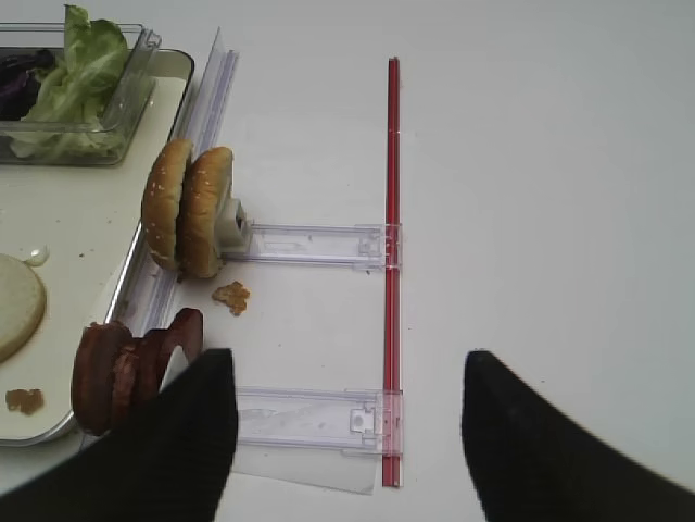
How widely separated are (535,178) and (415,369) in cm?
19.9

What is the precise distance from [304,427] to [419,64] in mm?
368

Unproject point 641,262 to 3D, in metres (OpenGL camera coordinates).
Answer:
(0.214, -0.013, -0.393)

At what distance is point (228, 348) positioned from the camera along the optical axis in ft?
1.17

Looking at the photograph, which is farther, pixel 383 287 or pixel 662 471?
pixel 383 287

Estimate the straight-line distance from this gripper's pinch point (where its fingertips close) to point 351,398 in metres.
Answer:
0.23

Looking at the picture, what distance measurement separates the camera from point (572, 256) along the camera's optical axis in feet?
1.30

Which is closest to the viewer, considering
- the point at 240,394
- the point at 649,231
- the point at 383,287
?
the point at 240,394

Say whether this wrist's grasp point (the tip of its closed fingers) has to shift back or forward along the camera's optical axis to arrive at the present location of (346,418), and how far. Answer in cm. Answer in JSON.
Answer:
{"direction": "forward", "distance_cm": 21.0}

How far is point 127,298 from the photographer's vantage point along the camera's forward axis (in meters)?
0.38

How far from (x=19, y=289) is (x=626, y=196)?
18.09 inches

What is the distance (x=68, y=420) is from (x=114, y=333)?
6.1 centimetres

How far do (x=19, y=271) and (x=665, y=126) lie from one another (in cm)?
53.7

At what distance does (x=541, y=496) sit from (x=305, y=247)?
0.33m

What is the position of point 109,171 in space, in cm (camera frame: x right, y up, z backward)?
(-20.2, 6.1, -44.7)

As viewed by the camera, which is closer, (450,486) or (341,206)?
(450,486)

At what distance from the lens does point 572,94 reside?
501 mm

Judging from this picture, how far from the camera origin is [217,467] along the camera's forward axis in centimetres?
10.6

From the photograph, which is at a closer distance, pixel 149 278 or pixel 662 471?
pixel 662 471

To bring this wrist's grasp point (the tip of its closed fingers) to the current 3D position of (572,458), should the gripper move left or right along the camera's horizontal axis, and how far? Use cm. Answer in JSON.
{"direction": "right", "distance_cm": 3.2}

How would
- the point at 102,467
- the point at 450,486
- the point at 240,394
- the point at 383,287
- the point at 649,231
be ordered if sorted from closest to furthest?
the point at 102,467, the point at 450,486, the point at 240,394, the point at 383,287, the point at 649,231

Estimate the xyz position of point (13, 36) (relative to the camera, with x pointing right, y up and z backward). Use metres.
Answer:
(-0.323, 0.199, -0.511)

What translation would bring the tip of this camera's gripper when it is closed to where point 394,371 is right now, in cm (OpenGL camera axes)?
(2.9, -5.0, -22.7)

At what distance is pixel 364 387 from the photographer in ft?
1.11

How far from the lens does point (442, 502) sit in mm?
302

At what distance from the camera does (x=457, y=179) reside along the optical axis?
0.44 metres

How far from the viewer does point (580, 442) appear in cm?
8.0
